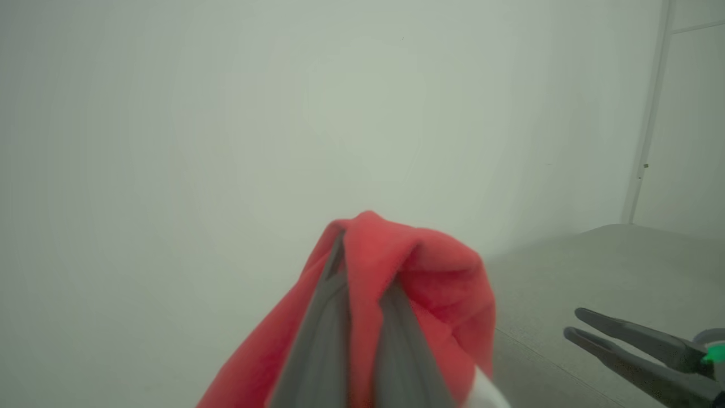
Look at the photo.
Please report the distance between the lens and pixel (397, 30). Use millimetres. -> 576 mm or so.
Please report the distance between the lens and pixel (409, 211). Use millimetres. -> 723 mm or so.
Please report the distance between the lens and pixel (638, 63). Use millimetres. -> 1046 mm or so.
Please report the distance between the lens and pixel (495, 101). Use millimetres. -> 761 mm or so.
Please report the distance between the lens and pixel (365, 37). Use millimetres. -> 549 mm or so.
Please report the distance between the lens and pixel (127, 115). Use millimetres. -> 403 mm or so.
